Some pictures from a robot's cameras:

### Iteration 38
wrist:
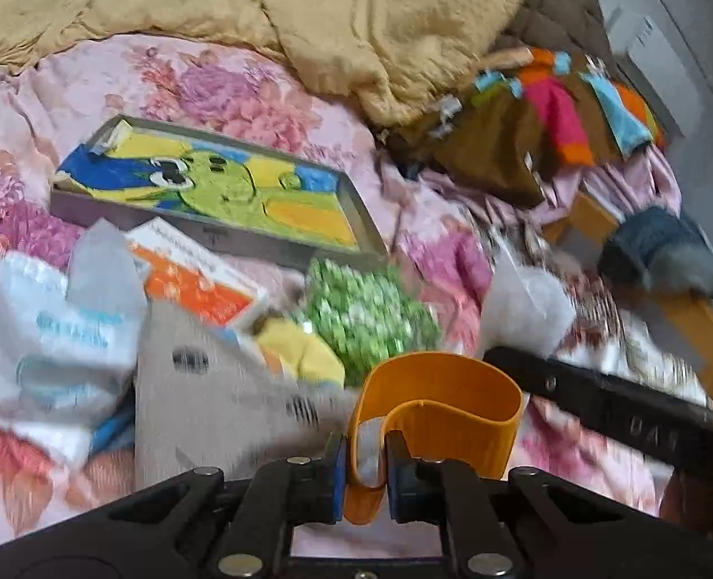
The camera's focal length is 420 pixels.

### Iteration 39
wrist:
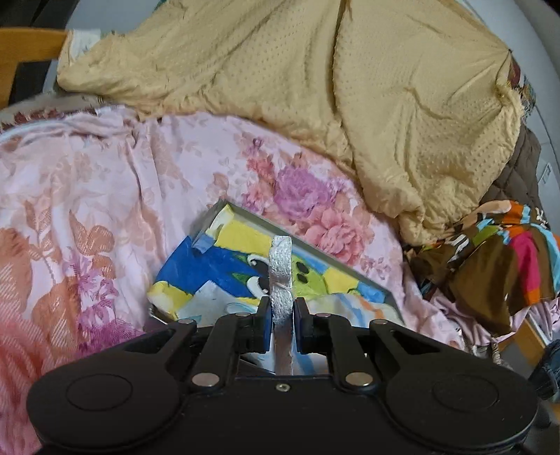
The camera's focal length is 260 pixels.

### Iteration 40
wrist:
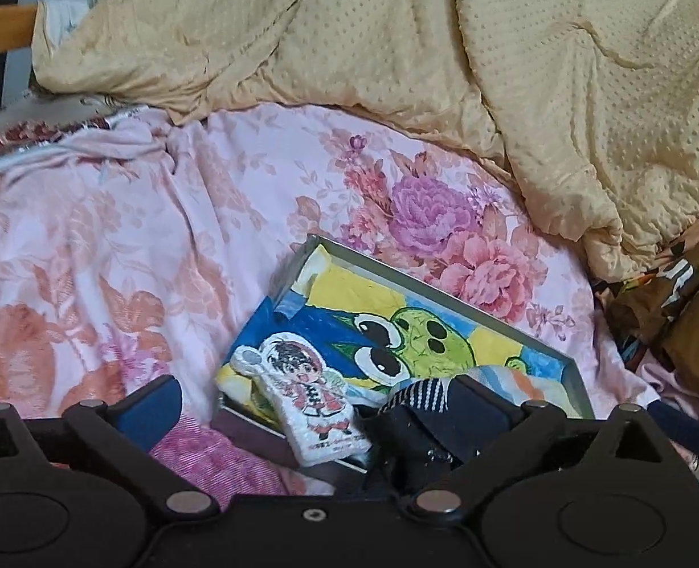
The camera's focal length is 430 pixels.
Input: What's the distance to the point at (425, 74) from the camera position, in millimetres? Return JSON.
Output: {"value_mm": 575}
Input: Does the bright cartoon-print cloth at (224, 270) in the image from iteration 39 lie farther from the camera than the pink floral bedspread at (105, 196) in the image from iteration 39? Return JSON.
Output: {"value": true}
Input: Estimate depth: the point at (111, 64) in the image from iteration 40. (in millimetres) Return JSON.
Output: {"value_mm": 400}
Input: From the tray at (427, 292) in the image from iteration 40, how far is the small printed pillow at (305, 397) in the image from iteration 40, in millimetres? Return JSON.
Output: {"value_mm": 244}
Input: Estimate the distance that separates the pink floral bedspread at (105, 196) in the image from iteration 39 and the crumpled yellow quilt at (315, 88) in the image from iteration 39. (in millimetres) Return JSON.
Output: {"value_mm": 569}
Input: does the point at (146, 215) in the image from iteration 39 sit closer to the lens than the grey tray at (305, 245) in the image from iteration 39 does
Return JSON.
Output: {"value": true}
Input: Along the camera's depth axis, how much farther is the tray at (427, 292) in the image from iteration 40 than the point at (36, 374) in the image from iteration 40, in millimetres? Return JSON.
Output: {"value_mm": 287}
